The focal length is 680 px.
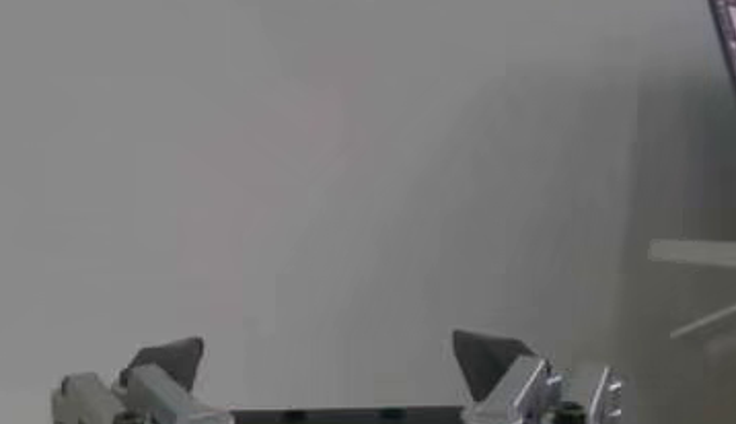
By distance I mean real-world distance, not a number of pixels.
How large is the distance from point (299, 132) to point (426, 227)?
0.14m

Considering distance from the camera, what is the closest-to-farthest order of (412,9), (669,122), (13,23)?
(13,23), (412,9), (669,122)

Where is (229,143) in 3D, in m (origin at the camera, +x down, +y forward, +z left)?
(-0.057, 0.556, 0.116)

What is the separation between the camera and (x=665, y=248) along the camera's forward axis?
0.56 metres

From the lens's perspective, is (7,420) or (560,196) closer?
(7,420)

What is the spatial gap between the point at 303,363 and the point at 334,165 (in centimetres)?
17.0

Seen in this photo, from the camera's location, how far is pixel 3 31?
1.656 ft

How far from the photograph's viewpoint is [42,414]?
517mm

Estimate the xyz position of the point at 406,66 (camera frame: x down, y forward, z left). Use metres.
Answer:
(-0.127, 0.598, -0.032)

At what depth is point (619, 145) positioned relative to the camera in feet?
2.17

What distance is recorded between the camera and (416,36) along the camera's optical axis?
60.0 cm

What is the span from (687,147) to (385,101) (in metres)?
0.31

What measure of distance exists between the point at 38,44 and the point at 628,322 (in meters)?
0.58

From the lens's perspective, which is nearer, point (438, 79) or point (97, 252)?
point (97, 252)

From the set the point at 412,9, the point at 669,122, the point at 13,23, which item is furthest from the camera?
the point at 669,122

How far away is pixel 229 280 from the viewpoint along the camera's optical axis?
0.56 meters

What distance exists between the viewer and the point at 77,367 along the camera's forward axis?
525 millimetres

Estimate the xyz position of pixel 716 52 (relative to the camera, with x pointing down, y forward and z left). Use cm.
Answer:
(-15.8, 69.5, -34.3)

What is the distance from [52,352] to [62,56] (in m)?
0.23

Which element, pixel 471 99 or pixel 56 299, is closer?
pixel 56 299

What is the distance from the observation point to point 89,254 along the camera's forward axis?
52.6 centimetres

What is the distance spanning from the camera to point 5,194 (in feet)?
1.67

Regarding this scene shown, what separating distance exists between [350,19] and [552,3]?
0.639ft
